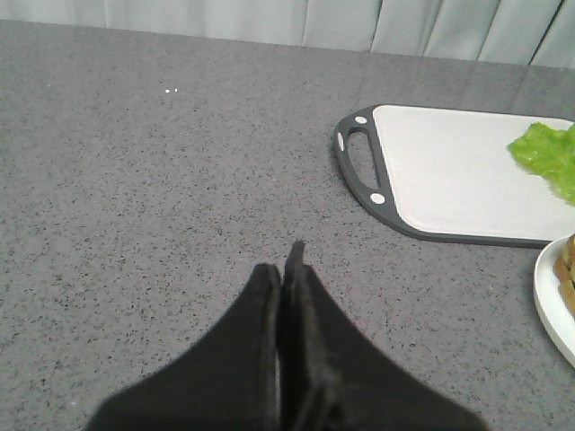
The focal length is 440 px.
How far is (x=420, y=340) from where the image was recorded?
1.150 ft

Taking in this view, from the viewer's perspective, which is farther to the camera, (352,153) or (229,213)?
(352,153)

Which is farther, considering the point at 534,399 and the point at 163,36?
the point at 163,36

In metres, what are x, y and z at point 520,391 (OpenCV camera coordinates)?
(0.171, 0.144, 0.327)

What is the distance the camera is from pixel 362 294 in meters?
0.377

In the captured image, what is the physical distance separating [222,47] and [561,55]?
0.571 m

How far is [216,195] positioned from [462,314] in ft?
0.830

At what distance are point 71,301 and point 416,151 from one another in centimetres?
39.4

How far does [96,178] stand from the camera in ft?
1.481

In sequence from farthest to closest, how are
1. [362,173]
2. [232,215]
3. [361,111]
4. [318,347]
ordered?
[361,111], [362,173], [232,215], [318,347]

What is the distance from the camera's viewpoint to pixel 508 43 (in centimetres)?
74.0

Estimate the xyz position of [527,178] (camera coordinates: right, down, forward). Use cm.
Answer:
(27.5, -2.0, 50.9)

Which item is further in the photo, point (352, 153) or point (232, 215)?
point (352, 153)

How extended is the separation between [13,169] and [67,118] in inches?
3.81

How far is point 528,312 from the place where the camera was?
1.244ft

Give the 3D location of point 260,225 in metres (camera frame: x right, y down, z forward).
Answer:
(-0.027, 0.029, 0.424)

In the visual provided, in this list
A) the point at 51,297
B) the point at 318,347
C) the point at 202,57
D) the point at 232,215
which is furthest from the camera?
the point at 202,57

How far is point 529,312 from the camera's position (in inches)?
14.93

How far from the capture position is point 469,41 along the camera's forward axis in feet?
2.428

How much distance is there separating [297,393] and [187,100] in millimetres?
535

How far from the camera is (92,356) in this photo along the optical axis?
1.041 feet

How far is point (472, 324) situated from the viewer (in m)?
0.366

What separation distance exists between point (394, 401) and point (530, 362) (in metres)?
0.347
